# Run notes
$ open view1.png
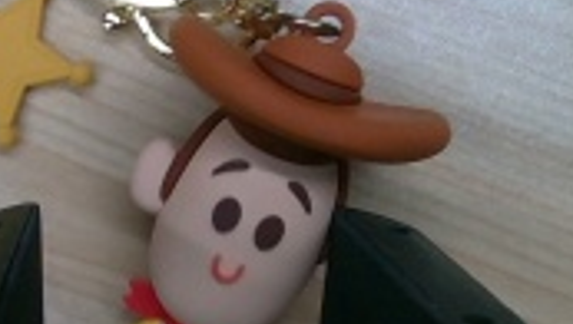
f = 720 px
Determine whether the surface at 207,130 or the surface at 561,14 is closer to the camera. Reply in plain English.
The surface at 207,130 is closer to the camera.
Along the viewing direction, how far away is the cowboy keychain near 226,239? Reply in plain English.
Around 10.4 cm.
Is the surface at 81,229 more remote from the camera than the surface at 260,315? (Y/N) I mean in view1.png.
Y
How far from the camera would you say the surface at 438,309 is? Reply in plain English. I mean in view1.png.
7.4 cm from the camera.
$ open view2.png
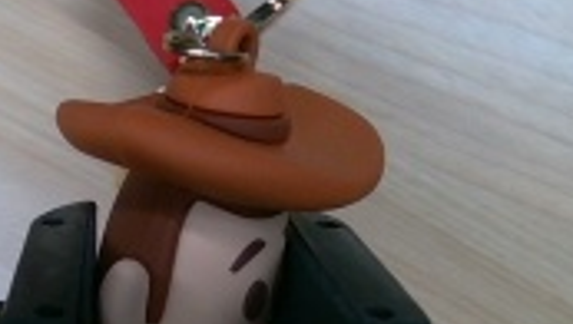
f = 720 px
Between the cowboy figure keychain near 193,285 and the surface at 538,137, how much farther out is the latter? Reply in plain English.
The surface at 538,137 is farther by 8.5 cm.
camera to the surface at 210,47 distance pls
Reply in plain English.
8.6 cm.
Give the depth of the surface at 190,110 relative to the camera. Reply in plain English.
Somewhere near 8.3 cm.
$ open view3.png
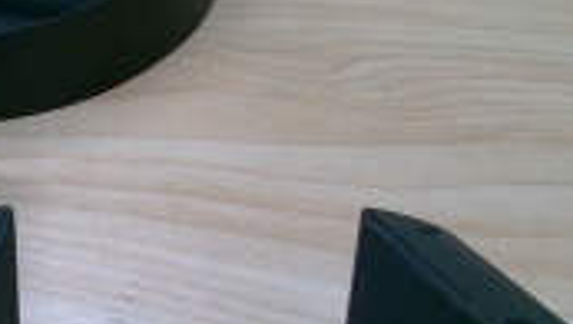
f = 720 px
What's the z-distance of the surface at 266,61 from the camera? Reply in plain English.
The camera is 23.0 cm from the surface at 266,61.
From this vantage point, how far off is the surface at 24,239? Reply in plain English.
The surface at 24,239 sits about 17.5 cm away.
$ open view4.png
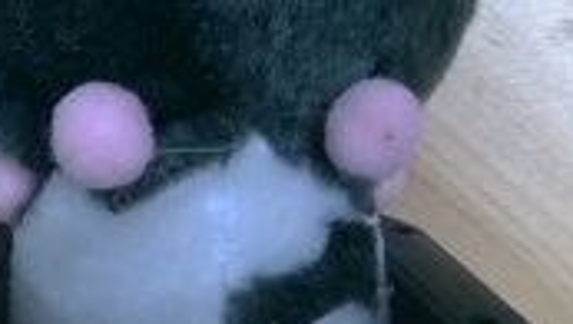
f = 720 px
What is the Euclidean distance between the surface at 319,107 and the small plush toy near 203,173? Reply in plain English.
My estimate is 1.2 cm.
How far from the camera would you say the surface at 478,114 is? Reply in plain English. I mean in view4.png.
Estimated at 14.8 cm.
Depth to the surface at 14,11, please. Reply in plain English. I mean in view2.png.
I'd say 15.2 cm.
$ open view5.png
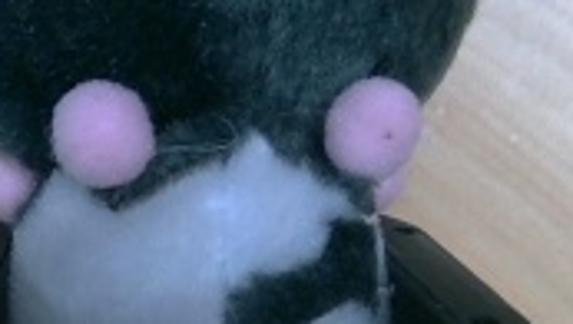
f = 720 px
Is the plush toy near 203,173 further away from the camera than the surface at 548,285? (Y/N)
N
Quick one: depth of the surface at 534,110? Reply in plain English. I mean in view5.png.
Around 21.0 cm.
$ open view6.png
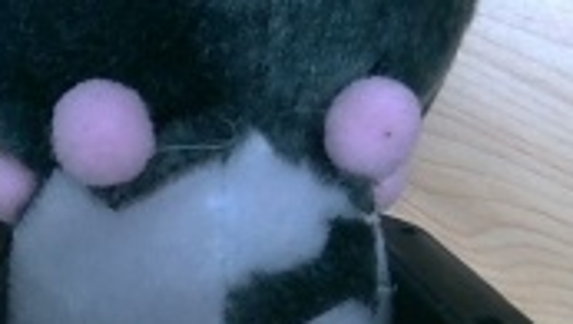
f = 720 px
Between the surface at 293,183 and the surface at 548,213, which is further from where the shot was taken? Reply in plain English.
Looks like the surface at 548,213.
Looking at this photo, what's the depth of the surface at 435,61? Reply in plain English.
Close to 7.1 cm.
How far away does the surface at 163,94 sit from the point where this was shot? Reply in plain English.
I'd estimate 6.1 cm.
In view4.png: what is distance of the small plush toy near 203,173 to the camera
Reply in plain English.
6.1 cm or so.
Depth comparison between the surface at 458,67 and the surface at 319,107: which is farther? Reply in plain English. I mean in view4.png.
Probably the surface at 458,67.
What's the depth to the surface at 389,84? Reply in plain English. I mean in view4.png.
Estimated at 6.7 cm.
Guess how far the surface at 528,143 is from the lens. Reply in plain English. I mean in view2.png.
It's about 17.0 cm away.
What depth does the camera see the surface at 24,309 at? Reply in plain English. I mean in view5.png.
It's 7.4 cm away.
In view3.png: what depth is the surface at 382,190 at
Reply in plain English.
19.0 cm or so.
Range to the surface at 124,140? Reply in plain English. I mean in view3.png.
About 20.3 cm from the camera.
